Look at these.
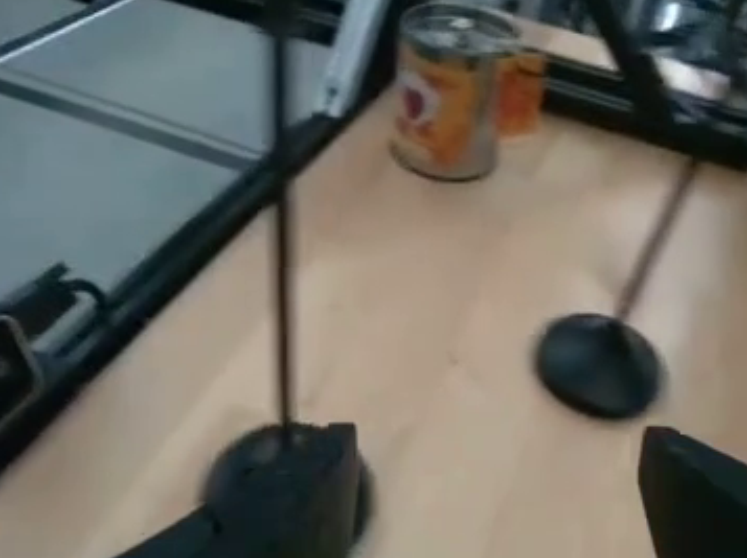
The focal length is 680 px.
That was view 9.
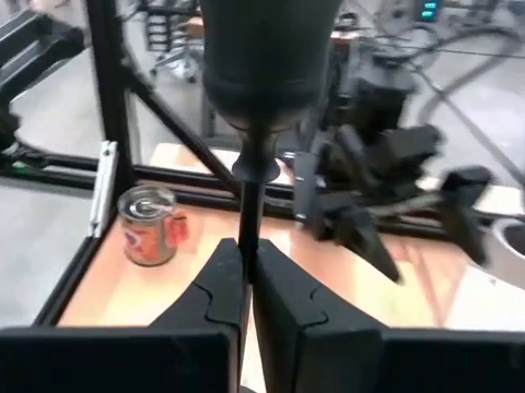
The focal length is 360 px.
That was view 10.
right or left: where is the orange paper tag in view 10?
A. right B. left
B
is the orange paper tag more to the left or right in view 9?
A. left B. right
B
